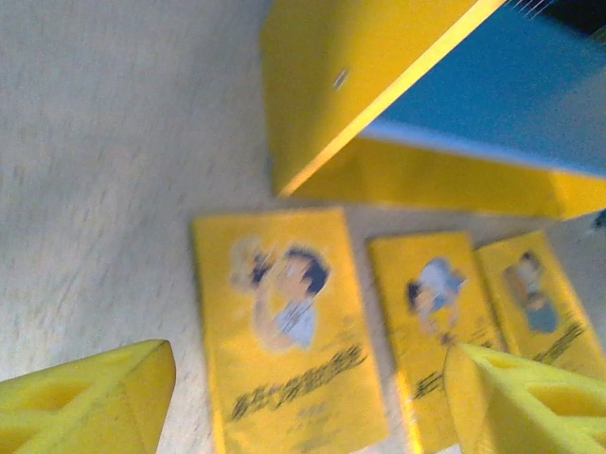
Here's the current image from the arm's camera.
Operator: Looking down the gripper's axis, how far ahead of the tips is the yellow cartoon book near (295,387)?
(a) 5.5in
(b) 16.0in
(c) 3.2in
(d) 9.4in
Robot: (a)
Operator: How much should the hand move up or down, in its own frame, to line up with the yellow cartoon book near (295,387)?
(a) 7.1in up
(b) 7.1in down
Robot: (b)
